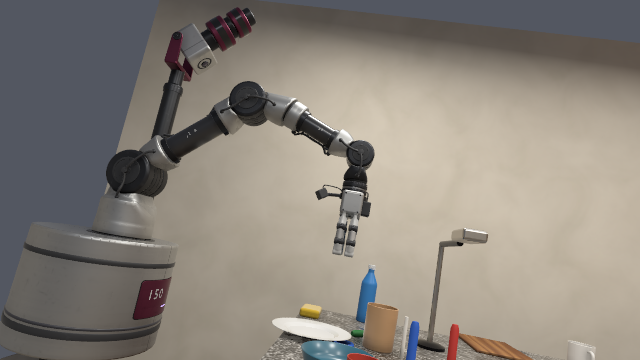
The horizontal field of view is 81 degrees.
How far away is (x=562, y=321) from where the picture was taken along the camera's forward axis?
1.978 metres

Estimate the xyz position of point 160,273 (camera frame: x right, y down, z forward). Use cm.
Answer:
(-39.4, 23.1, 92.3)

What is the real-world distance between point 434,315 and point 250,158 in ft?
4.622

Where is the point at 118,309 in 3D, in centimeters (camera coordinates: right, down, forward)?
(-44.9, 28.9, 83.3)

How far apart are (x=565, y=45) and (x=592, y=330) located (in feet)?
5.348

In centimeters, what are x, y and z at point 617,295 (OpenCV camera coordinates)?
(157.7, 61.2, 197.9)

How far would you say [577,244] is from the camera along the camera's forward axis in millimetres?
2042

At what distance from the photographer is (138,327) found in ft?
2.863

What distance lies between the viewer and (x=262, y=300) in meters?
2.130

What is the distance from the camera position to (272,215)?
221.6 cm

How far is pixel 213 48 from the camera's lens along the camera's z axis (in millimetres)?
1215

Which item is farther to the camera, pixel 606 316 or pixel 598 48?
pixel 598 48

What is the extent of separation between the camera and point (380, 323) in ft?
3.749

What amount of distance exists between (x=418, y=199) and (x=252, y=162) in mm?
1016

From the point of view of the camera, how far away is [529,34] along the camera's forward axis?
2.288 meters

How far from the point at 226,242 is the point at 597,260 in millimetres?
2064

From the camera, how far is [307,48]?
94.37 inches

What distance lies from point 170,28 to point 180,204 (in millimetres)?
1201

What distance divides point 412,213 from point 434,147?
416 millimetres

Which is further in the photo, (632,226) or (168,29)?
(168,29)

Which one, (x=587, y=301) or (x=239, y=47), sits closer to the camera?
(x=587, y=301)
